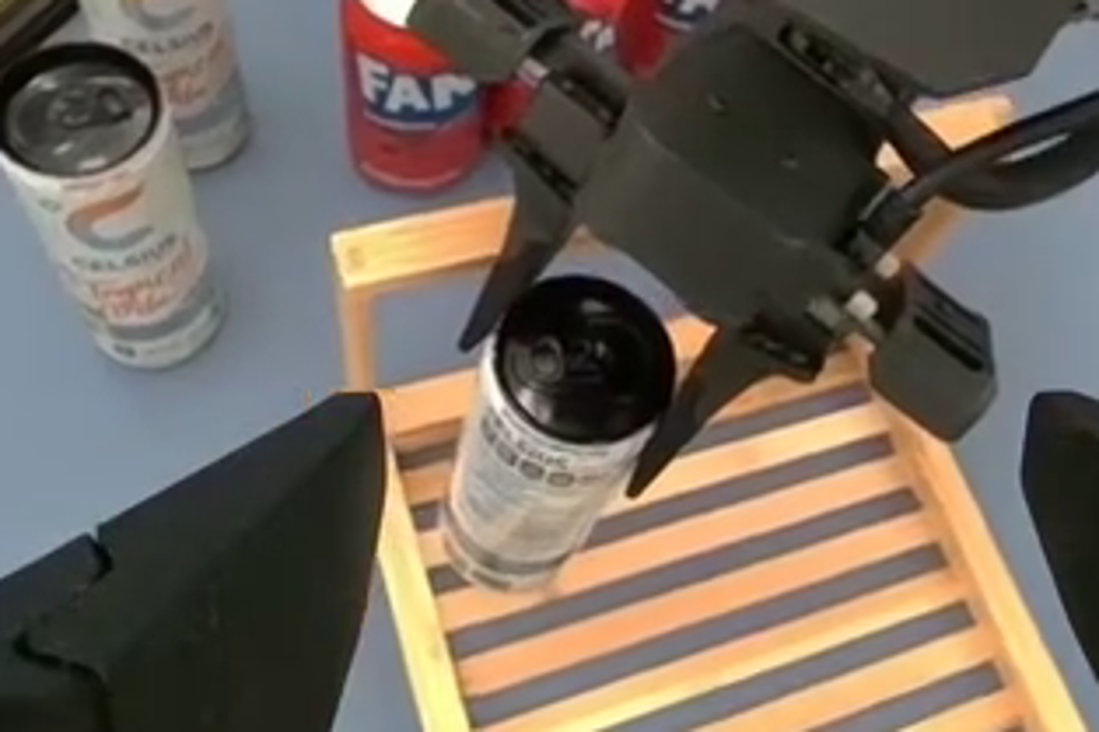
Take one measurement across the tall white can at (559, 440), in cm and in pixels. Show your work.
True size: about 5.1 cm
Opposite edges: (478, 400), (628, 475)
Size in pixels = sqrt((628 - 478)^2 + (475 - 400)^2) = 168 px
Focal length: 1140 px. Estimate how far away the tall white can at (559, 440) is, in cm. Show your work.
Distance from the camera = focal length * true size / size in pixels = 1140 * 5.1 / 168 = 34.6 cm
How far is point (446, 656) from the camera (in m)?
0.437
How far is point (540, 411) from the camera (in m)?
0.328
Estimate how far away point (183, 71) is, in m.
0.469
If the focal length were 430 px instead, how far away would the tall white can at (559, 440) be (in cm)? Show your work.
Distance from the camera = focal length * true size / size in pixels = 430 * 5.1 / 168 = 13.1 cm
